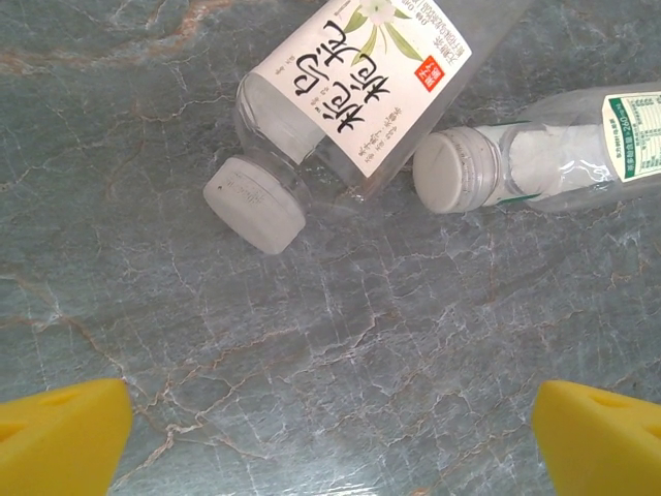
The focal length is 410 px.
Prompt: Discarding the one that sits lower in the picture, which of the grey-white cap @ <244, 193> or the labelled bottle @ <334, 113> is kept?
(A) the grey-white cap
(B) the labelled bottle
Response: B

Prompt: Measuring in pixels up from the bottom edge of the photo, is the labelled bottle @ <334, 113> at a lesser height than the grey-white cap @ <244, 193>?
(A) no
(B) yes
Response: A

